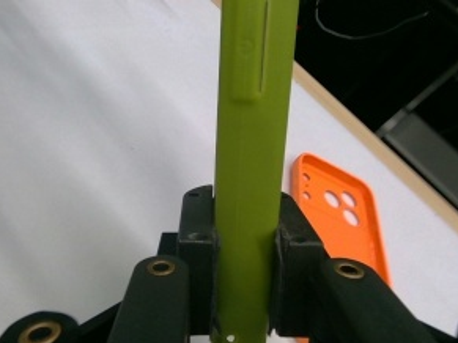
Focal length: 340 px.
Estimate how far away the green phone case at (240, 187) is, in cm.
7.7
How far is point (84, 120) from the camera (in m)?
0.211
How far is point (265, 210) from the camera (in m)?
0.078
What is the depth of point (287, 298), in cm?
7.5
